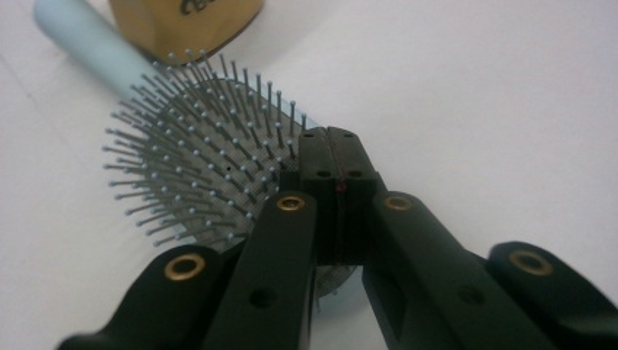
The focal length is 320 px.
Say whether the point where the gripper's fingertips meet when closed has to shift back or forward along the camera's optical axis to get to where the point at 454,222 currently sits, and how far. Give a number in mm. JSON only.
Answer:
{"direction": "forward", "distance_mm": 19}

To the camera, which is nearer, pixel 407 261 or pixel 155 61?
pixel 407 261

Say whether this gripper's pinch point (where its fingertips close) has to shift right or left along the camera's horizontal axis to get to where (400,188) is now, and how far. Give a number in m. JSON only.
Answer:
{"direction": "right", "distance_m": 0.034}

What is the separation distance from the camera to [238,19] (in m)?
0.171

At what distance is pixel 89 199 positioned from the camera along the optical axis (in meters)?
0.152

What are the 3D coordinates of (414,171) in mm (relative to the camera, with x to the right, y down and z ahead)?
(46, -2, 137)

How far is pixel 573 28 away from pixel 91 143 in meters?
0.253

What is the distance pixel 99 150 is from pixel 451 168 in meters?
0.172

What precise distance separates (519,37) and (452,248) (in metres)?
0.148

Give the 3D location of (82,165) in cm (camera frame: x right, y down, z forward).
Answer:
(-11.6, -0.5, 16.1)

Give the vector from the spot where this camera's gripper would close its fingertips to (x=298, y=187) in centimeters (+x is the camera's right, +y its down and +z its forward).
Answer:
(-0.8, 0.8, -1.5)

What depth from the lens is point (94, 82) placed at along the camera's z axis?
0.598ft

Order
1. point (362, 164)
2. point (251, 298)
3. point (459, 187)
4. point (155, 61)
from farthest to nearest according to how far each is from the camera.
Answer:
point (155, 61)
point (459, 187)
point (362, 164)
point (251, 298)

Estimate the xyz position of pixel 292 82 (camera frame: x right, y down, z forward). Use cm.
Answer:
(-0.9, -4.8, 16.4)

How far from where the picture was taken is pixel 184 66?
0.176 m

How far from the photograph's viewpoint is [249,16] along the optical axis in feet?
0.582

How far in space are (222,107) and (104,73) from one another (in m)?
0.093

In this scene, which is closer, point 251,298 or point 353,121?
point 251,298

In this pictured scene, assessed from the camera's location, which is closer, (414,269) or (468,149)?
(414,269)

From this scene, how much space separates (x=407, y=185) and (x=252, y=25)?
0.419ft

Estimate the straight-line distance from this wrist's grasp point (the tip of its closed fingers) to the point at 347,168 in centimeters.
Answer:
1.7

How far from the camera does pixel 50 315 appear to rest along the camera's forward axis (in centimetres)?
13.3

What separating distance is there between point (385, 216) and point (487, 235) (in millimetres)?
72

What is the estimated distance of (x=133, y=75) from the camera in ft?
0.572

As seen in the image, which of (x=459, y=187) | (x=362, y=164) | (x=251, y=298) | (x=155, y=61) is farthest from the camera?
(x=155, y=61)

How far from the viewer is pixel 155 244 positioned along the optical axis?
0.130 m

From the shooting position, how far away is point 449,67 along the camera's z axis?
0.156 metres
